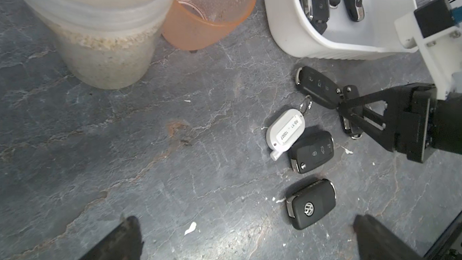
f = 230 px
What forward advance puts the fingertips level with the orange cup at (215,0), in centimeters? Along the gripper's pointing direction, the orange cup at (215,0) lies ahead of the fingertips by 16.7 centimeters.
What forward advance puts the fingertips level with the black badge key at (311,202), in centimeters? Along the gripper's pointing direction, the black badge key at (311,202) lies ahead of the fingertips by 10.7 centimeters.
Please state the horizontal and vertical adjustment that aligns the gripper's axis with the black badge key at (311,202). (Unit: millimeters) To center the black badge key at (311,202) on the tool axis, the gripper moves 70 millimeters to the right and 116 millimeters down.
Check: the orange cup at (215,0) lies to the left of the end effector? yep
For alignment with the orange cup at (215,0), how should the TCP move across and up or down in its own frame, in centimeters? Aligning the claw with the orange cup at (215,0) in the tool frame takes 3.0 centimeters to the left and 6.8 centimeters up.
